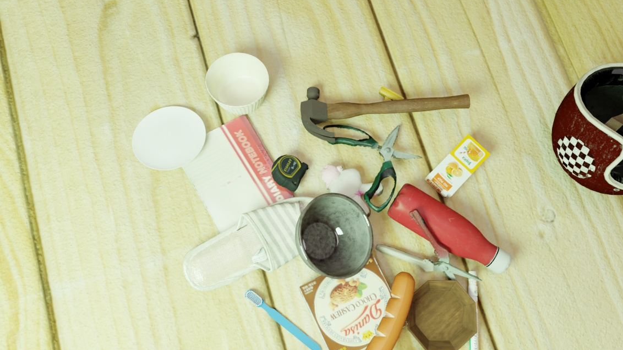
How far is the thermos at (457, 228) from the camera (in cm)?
92.4
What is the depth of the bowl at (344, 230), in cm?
86.6
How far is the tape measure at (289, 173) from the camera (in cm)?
93.4
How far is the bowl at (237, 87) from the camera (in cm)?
95.5
